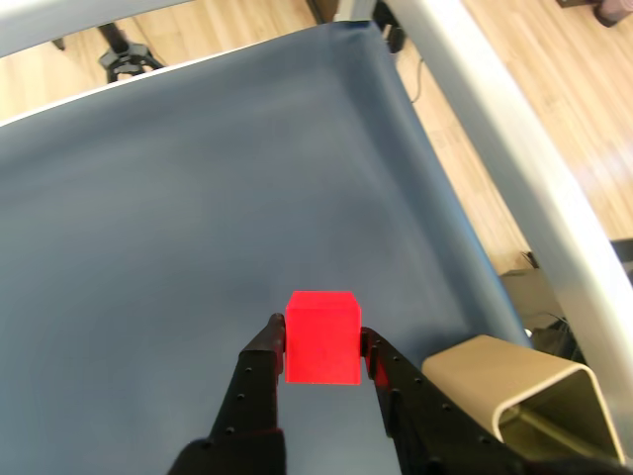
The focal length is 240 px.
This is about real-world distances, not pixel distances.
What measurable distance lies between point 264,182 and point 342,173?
0.066 meters

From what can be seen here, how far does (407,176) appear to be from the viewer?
0.209 meters

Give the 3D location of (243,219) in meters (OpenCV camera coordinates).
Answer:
(-0.054, -0.015, 0.198)

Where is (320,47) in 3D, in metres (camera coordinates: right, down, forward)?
(0.010, -0.168, 0.213)

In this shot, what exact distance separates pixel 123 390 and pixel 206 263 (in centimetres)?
11.6

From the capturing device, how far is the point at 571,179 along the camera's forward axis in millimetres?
142

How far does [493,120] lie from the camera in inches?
5.92

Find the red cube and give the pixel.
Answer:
(320,337)

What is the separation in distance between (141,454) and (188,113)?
27.6 cm

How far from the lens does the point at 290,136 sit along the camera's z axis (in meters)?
0.204

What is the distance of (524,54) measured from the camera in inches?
39.87

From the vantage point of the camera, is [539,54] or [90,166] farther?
[539,54]

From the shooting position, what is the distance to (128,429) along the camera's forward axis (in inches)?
7.40

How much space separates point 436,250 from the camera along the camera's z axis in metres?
0.212

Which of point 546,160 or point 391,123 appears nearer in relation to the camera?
point 546,160

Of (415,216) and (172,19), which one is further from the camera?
(172,19)

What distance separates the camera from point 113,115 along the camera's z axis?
196mm

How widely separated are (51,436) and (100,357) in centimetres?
7.5
